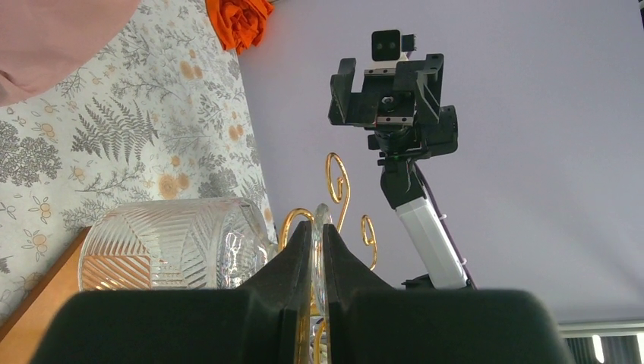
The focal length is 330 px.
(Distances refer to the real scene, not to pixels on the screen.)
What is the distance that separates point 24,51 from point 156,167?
22.8 centimetres

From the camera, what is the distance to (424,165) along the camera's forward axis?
0.871 m

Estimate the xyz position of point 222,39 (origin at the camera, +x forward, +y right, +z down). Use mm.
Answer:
(834, -259, -375)

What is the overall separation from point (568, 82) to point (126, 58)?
93.3 cm

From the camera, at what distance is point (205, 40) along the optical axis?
0.758m

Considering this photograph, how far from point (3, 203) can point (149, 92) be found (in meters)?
0.289

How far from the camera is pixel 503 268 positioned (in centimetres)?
84.8

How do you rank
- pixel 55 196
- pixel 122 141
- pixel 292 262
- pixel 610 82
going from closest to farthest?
pixel 292 262 → pixel 55 196 → pixel 122 141 → pixel 610 82

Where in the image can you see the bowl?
(175, 242)

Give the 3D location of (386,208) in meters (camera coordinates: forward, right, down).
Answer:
(0.920, 0.178, 0.064)

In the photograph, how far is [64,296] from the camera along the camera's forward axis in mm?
351

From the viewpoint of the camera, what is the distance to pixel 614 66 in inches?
29.01

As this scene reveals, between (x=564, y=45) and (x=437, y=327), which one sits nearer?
(x=437, y=327)

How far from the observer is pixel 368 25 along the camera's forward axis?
881mm

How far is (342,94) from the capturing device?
392mm

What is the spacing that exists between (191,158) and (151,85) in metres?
0.146

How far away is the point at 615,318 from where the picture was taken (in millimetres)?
794

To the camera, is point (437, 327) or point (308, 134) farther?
point (308, 134)
